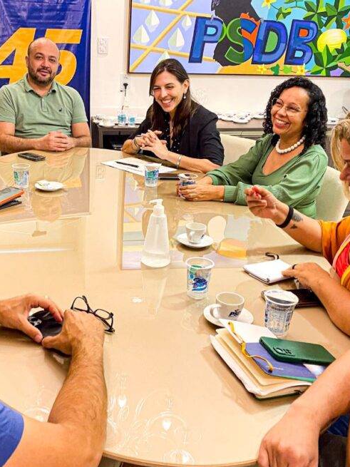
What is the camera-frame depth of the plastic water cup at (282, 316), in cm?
122.3
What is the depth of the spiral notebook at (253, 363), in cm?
108.1
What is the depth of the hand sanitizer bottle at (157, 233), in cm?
160.3
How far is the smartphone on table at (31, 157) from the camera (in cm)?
301.1
